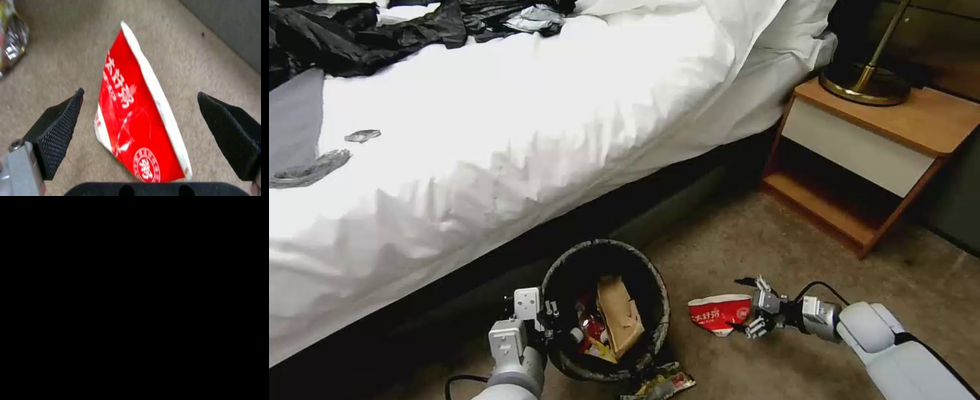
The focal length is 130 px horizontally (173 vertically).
depth of the point at (239,151) - 78 mm
depth of the point at (240,159) - 77 mm
distance from camera to the point at (236,151) - 81 mm
3D dist the point at (236,151) to the point at (240,159) - 4 mm
